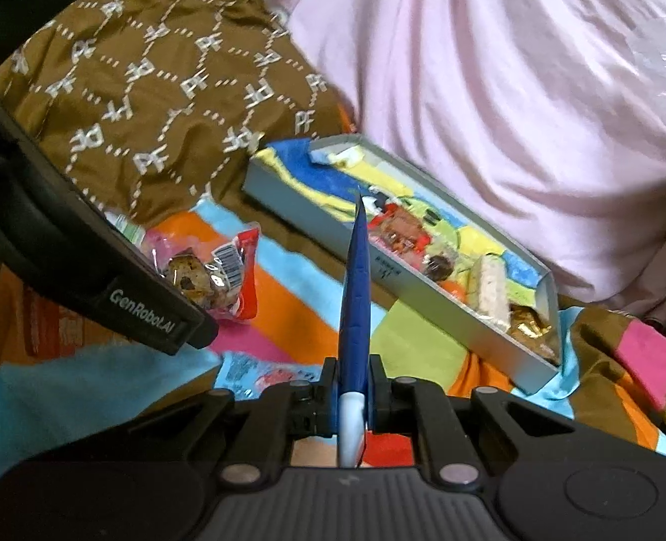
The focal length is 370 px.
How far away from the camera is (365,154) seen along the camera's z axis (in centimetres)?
53.3

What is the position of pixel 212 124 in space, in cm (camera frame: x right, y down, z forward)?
(-11.7, -14.0, 32.6)

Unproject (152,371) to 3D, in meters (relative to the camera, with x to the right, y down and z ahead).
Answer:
(-0.105, 0.058, 0.192)

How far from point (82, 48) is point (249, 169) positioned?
0.249 metres

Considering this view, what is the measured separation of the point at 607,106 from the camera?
0.434 metres

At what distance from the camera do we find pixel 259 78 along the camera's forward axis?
1.236 feet

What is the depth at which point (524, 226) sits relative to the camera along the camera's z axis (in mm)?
489

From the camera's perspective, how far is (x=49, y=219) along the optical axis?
5.7 cm

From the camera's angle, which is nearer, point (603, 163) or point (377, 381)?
point (377, 381)

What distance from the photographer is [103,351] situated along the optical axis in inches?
7.22

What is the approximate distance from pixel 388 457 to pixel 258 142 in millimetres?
292

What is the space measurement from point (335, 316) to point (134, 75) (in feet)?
1.079

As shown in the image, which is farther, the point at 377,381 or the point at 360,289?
the point at 360,289

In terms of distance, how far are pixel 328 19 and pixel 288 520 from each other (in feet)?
2.184

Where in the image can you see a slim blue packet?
[355,299]

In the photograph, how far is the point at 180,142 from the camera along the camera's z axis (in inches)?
11.91

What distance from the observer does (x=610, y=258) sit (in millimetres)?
473

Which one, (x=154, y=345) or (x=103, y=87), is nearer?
(x=154, y=345)
